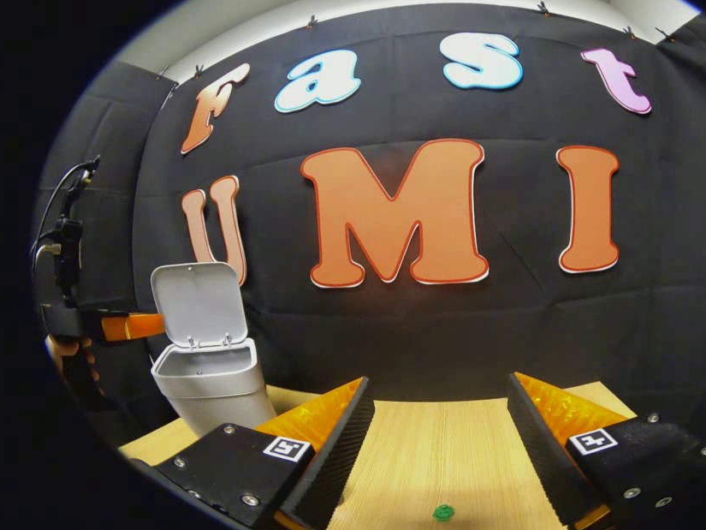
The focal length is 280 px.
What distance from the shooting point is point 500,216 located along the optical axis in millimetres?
558

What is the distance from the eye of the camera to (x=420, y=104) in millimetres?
569

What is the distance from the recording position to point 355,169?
24.78 inches

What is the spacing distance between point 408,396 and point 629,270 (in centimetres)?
77.0

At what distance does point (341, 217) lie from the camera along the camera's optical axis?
0.661 metres

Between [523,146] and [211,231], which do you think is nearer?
[523,146]

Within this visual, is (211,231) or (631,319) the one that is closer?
(631,319)

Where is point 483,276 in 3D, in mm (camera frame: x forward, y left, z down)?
(587, -301, 31)

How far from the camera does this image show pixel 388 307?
2.210ft

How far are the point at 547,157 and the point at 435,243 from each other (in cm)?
38.2

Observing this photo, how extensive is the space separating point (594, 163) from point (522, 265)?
376 mm

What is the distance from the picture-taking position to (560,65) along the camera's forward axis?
408 mm

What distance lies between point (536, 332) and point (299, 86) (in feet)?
3.450

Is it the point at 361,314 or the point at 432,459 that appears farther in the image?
the point at 361,314

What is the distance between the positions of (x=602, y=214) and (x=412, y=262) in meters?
0.524

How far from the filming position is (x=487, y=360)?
62.6 centimetres

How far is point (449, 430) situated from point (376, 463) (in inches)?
8.34

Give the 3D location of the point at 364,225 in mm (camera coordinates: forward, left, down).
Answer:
(648, -25, -105)

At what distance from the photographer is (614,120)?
15.47 inches

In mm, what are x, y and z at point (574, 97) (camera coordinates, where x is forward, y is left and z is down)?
(424, -555, -538)

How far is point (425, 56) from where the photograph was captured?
0.538 metres
